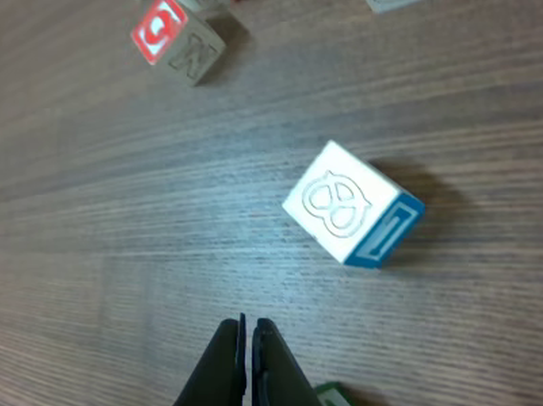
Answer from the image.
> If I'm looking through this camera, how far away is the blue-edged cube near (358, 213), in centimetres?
13.6 centimetres or so.
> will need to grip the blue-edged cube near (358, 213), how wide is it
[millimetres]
Maybe 41 millimetres.
